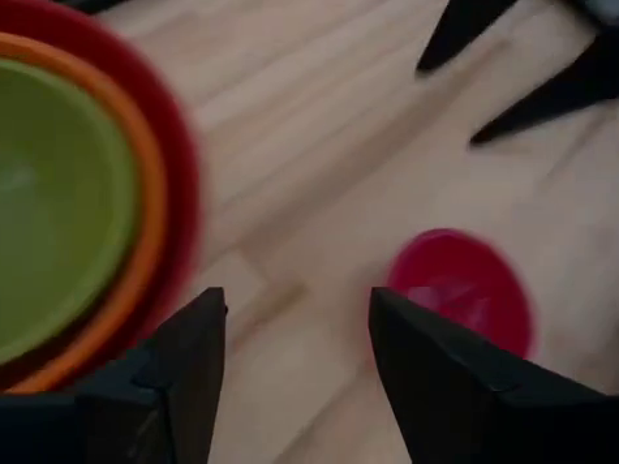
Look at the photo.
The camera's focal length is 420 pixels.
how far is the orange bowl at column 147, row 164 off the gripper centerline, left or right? 8.0 centimetres to the left or so.
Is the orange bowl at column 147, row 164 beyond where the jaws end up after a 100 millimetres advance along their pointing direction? Yes.
